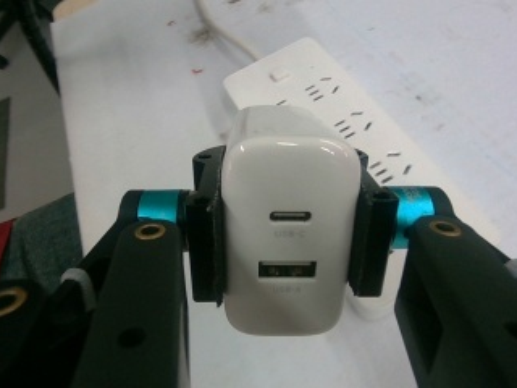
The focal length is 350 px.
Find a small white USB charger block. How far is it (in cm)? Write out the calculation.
Location: (290, 180)
Edge pixels: (225, 221), (353, 221)
Span in the image = 353 - 225 = 128 px
Real span ≈ 3.3 cm
Depth = focal length × real span / span in the image = 350 × 3.3 / 128 = 9.0 cm
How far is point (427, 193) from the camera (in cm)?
9.5
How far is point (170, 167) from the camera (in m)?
0.297
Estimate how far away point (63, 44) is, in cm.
42.1
